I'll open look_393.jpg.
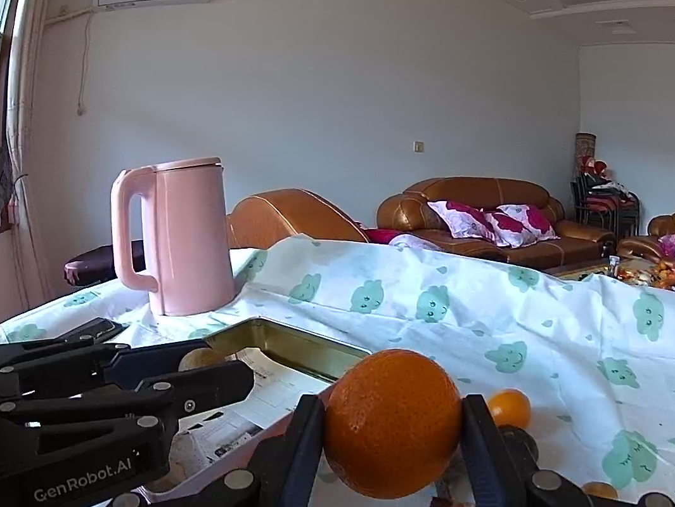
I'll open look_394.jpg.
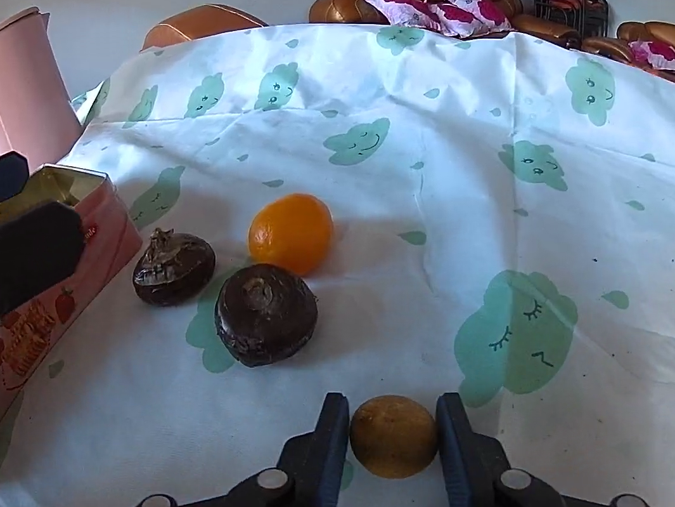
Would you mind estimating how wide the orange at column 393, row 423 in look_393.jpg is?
The span of the orange at column 393, row 423 in look_393.jpg from edge to edge is 3.9 centimetres.
